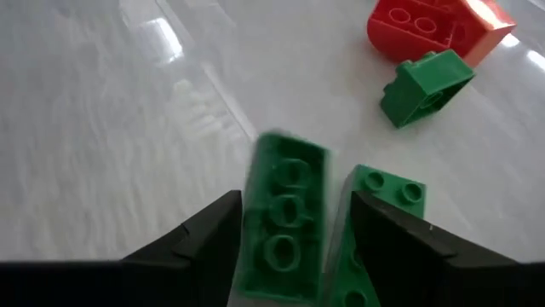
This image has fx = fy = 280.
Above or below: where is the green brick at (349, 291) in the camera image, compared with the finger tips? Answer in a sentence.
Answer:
In the camera image, the green brick at (349, 291) is below the finger tips.
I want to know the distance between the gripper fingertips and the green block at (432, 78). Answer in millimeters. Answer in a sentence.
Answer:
The gap between the jaw tips and the green block at (432, 78) is about 89 mm.
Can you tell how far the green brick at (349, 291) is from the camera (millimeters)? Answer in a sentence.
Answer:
The distance from the camera to the green brick at (349, 291) comes out to 100 mm.
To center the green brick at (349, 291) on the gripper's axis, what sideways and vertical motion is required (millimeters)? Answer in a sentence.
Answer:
To center the green brick at (349, 291) on the tool axis, the gripper moves 18 mm to the right and 26 mm down.
